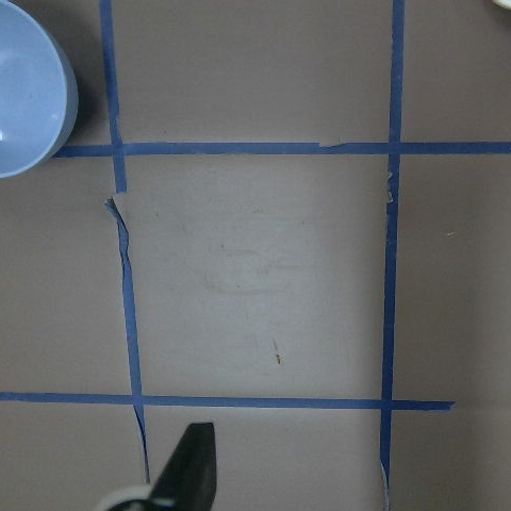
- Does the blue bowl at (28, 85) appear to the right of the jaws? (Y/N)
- N
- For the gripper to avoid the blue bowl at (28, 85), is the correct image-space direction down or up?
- down
